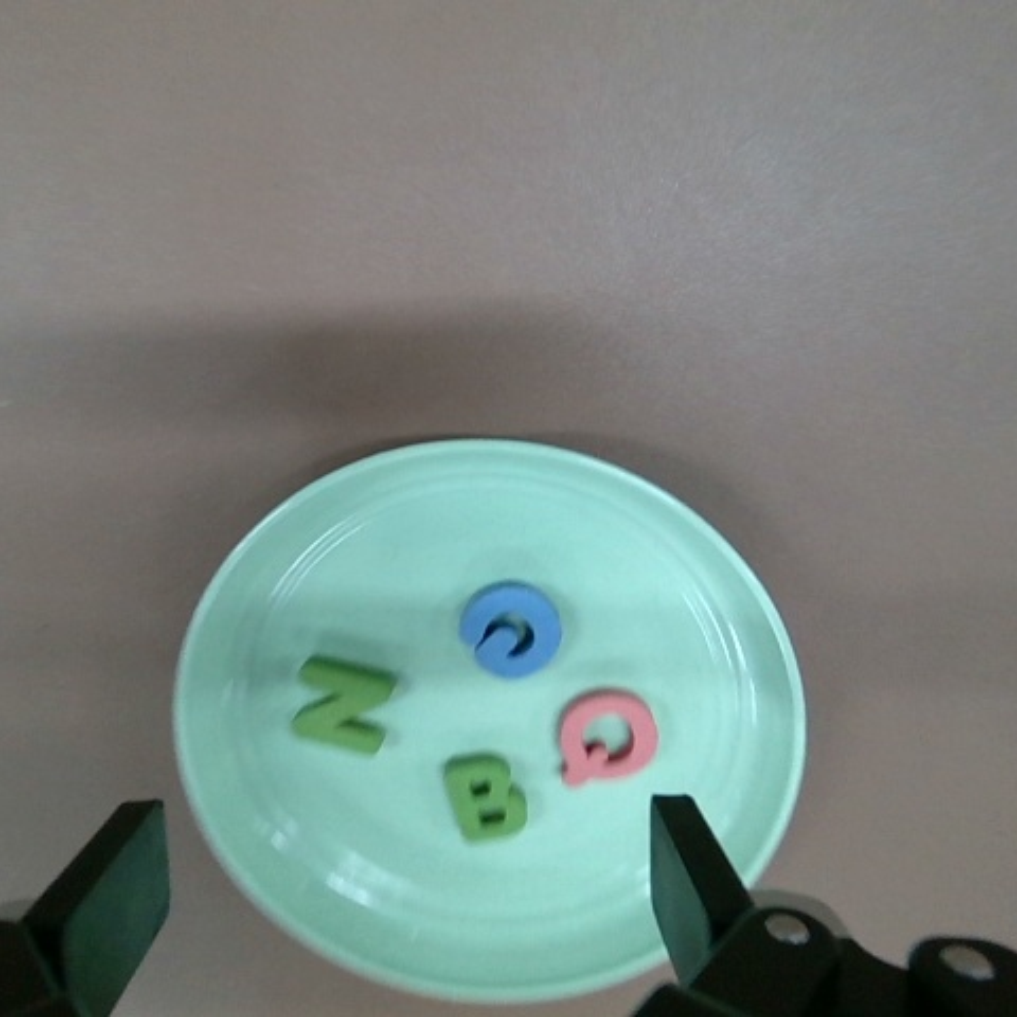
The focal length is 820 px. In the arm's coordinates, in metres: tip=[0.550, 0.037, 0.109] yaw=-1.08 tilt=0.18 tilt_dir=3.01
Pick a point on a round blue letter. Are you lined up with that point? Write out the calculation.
Round blue letter: at (509, 628)
Spot straight below the gripper: (458, 613)
Gap right in the image ≈ 0.016 m
Gap up in the image ≈ -0.005 m
Image right, in the arm's axes = (cos(yaw), sin(yaw)) = (cos(-1.08), sin(-1.08)) = (0.471, -0.882)
Image up, in the arm's axes = (-sin(yaw), cos(yaw)) = (0.882, 0.471)
Move = gap right · image right + gap up · image up = 0.016 · (0.471, -0.882) + (-0.005) · (0.882, 0.471) = (0.003, -0.016) m
New position = tip + move = (0.550, 0.037) + (0.003, -0.016) = (0.553, 0.021) m
Distance to move = √(0.003² + (-0.016)²) = 0.016 m
Lined up (within 0.02 m)? 0.016 < 0.02, so yes
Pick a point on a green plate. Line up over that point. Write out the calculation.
Green plate: at (712, 636)
Spot straight below the gripper: (458, 613)
Gap right in the image ≈ 0.082 m
Gap up in the image ≈ -0.008 m
Image right, in the arm's axes = (cos(yaw), sin(yaw)) = (cos(-1.08), sin(-1.08)) = (0.471, -0.882)
Image up, in the arm's axes = (-sin(yaw), cos(yaw)) = (0.882, 0.471)
Move = gap right · image right + gap up · image up = 0.082 · (0.471, -0.882) + (-0.008) · (0.882, 0.471) = (0.032, -0.076) m
New position = tip + move = (0.550, 0.037) + (0.032, -0.076) = (0.582, -0.039) m
Distance to move = √(0.032² + (-0.076)²) = 0.082 m
Lined up to begin with (within 0.02 m)? 0.082 ≥ 0.02, so no
